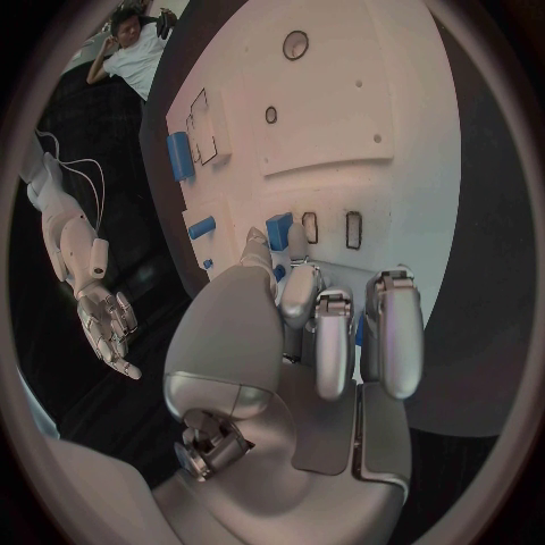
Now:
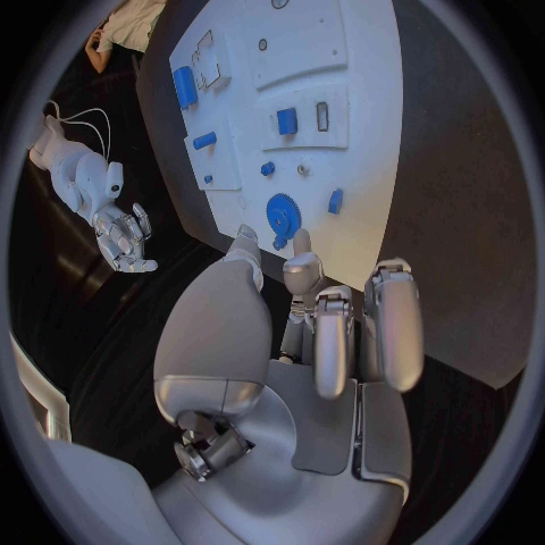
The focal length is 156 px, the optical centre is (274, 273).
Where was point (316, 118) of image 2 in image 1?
[344, 231]
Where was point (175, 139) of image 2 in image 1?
[174, 207]
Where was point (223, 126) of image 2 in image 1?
[223, 212]
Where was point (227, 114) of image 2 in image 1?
[228, 198]
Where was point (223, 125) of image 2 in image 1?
[223, 210]
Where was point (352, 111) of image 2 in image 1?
[393, 225]
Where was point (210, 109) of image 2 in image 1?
[209, 187]
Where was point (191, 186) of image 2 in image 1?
[191, 259]
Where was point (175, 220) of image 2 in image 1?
[178, 274]
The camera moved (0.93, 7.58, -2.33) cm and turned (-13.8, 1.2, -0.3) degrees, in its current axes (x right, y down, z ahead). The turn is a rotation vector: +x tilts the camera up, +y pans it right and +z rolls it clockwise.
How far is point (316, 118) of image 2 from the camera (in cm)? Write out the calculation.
Match in image 1: (344, 231)
Lens distortion: too large to triangulate
Estimated depth ~ 12.7 cm
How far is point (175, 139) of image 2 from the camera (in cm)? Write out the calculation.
Match in image 1: (174, 207)
Lens distortion: too large to triangulate
Estimated depth ~ 30.0 cm
